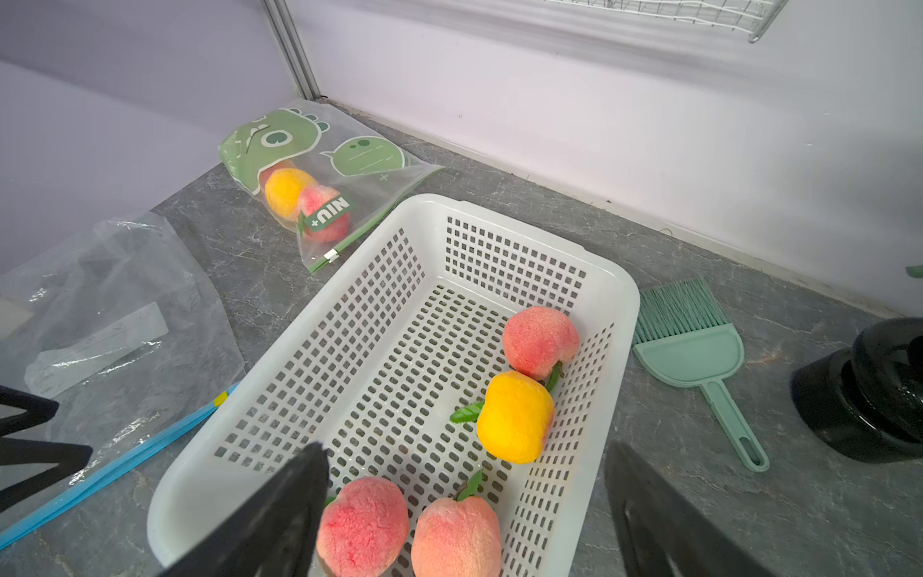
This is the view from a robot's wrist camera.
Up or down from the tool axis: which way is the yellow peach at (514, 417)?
down

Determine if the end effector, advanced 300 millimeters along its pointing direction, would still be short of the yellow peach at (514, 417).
no

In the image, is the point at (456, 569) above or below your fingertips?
below

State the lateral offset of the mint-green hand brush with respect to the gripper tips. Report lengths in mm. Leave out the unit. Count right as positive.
252

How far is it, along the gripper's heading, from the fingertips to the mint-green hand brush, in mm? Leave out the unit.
232

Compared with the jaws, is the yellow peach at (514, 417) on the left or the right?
right

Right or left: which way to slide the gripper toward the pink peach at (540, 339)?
right

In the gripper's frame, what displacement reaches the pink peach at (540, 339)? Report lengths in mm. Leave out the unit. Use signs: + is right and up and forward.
[71, -97, 191]

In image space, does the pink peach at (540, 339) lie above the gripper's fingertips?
yes

